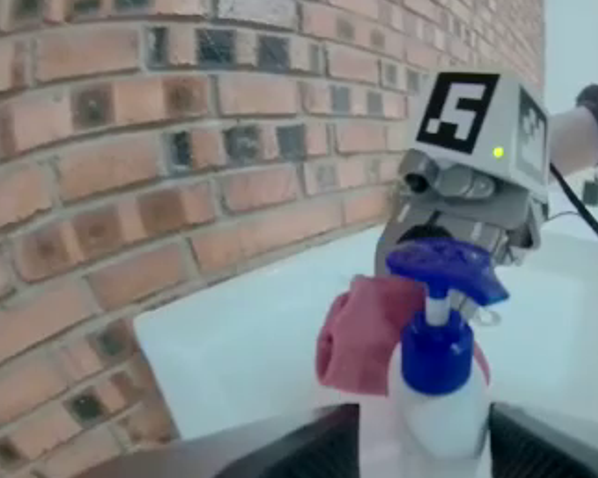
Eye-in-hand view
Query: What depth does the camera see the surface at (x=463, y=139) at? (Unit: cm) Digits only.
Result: 13.7
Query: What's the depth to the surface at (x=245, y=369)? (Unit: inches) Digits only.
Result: 11.5
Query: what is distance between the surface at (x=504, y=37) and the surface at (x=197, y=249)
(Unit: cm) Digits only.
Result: 114.5
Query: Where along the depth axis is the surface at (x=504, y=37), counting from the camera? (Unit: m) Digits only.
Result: 0.716
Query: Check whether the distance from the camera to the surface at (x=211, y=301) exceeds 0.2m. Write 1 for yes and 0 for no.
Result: 1
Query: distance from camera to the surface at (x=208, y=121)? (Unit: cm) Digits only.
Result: 35.3
